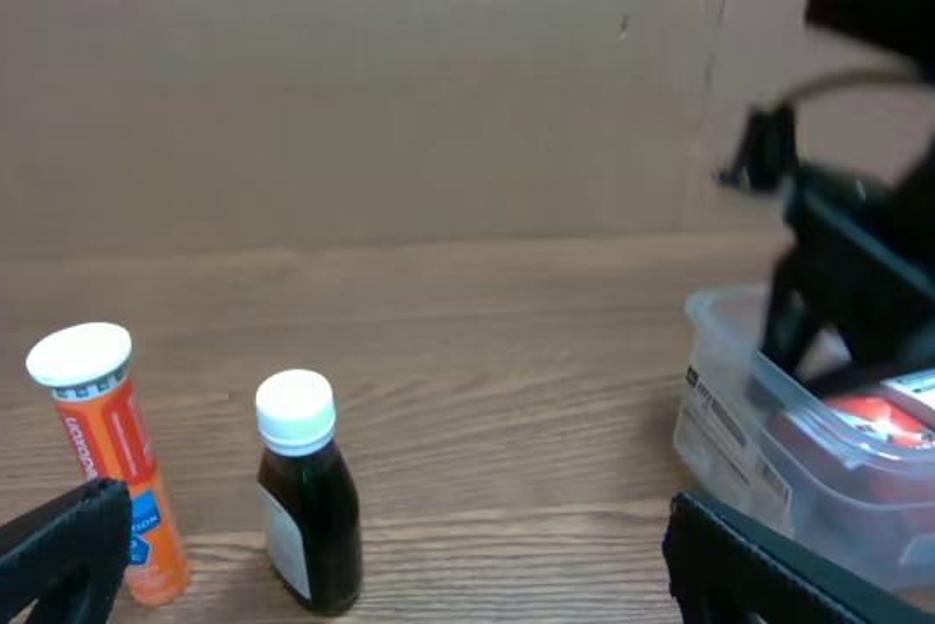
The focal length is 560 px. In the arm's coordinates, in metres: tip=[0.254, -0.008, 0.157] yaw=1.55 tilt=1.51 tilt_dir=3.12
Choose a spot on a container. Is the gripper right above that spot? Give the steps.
Container: pixel (77, 363)
Spot straight below the gripper: below the picture
Error right in the picture ≈ -0.111 m
Error up in the picture ≈ 0.095 m
Picture right, in the arm's axes = (cos(yaw), sin(yaw)) = (cos(1.55), sin(1.55)) = (0.021, 1.000)
Picture up, in the arm's axes = (-sin(yaw), cos(yaw)) = (-1.000, 0.021)
Move = error right × picture right + error up × picture up = -0.111 × (0.021, 1.000) + 0.095 × (-1.000, 0.021) = (-0.097, -0.109) m
Goal = tip + move = (0.254, -0.008) + (-0.097, -0.109) = (0.157, -0.117) m
Distance to move = √((-0.097)² + (-0.109)²) = 0.146 m
Lined up (within 0.02 m)? 0.146 ≥ 0.02, so no
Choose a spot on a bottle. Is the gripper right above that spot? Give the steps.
Bottle: pixel (309, 491)
Spot straight below the gripper: below the picture
Error right in the picture ≈ -0.034 m
Error up in the picture ≈ 0.091 m
Picture right, in the arm's axes = (cos(yaw), sin(yaw)) = (cos(1.55), sin(1.55)) = (0.021, 1.000)
Picture up, in the arm's axes = (-sin(yaw), cos(yaw)) = (-1.000, 0.021)
Move = error right × picture right + error up × picture up = -0.034 × (0.021, 1.000) + 0.091 × (-1.000, 0.021) = (-0.092, -0.032) m
Goal = tip + move = (0.254, -0.008) + (-0.092, -0.032) = (0.162, -0.040) m
Distance to move = √((-0.092)² + (-0.032)²) = 0.097 m
Lined up (within 0.02 m)? 0.097 ≥ 0.02, so no
